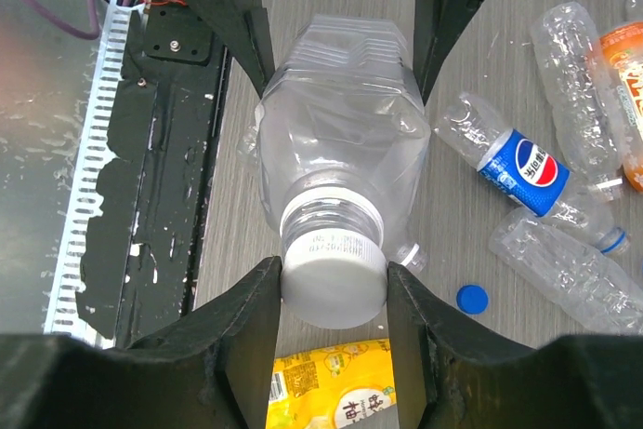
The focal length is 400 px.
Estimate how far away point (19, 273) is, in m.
0.389
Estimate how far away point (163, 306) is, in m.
0.398
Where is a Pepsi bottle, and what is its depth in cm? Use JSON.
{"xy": [510, 160], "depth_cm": 39.0}
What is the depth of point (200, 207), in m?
0.417
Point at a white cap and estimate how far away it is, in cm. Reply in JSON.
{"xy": [334, 281], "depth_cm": 13.9}
